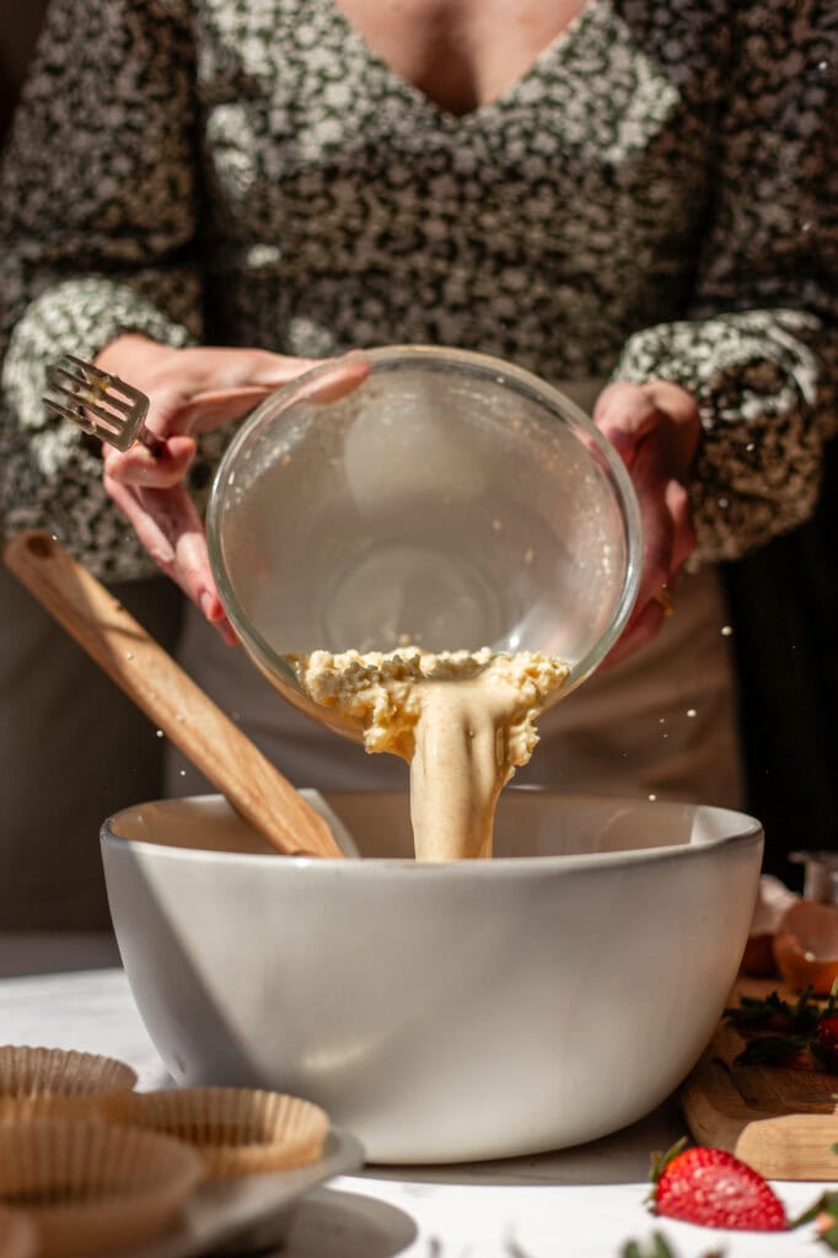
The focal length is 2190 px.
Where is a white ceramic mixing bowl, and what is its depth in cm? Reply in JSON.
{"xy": [439, 964], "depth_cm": 77.5}
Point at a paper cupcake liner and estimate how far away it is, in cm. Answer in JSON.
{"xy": [230, 1124], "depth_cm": 73.4}
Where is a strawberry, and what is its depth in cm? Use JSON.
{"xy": [714, 1191], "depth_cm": 75.2}
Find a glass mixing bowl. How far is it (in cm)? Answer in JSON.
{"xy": [422, 520], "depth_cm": 101.6}
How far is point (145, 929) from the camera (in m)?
0.814
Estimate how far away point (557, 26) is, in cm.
124.7
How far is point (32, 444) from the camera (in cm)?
123.0
